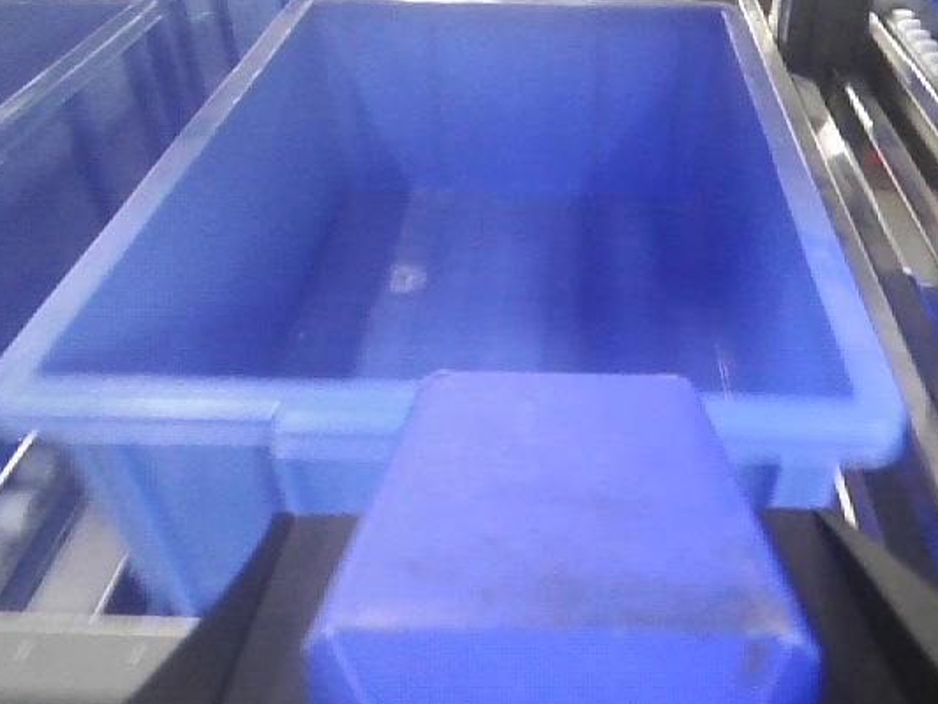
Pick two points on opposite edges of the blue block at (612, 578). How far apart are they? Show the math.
Real size: about 3.8 cm
Endpoints: (334, 578), (783, 578)
Apparent size = 783 - 334 = 449 px
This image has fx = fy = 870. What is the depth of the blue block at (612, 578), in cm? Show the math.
Depth = focal length * real size / apparent size = 870 * 3.8 / 449 = 7.4 cm
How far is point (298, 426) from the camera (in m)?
0.326
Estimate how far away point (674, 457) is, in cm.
9.6
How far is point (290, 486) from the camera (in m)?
0.350
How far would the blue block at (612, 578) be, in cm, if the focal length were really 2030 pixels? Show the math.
Depth = focal length * real size / apparent size = 2030 * 3.8 / 449 = 17.2 cm
